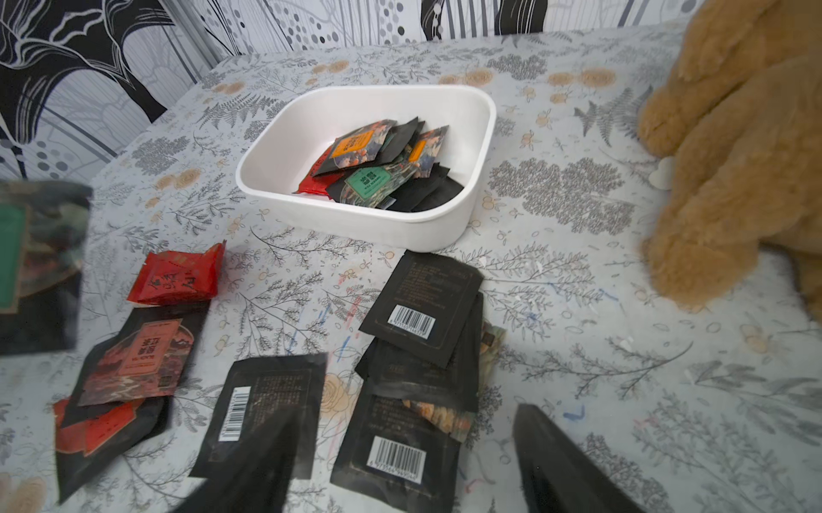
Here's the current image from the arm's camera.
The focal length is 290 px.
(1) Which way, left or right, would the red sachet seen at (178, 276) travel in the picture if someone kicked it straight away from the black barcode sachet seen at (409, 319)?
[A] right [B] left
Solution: B
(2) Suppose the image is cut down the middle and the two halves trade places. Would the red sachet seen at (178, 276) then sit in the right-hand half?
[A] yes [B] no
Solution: A
